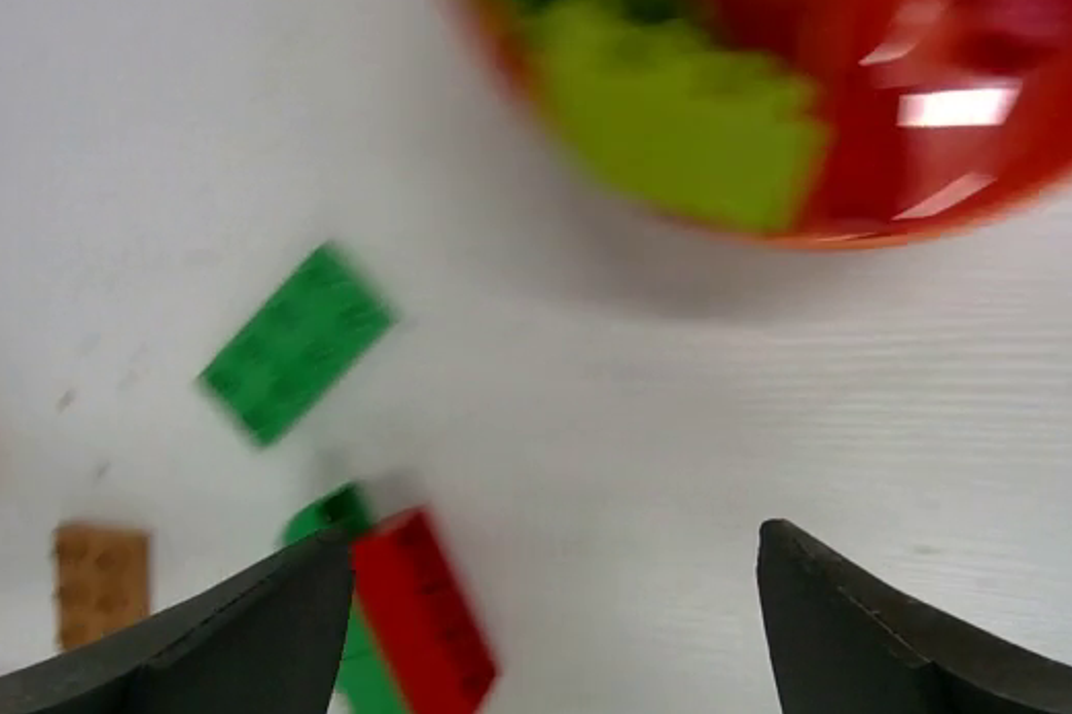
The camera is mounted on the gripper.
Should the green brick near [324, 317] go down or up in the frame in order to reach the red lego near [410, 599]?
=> down
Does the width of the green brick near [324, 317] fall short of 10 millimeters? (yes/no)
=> no
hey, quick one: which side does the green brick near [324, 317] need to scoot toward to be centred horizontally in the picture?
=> right
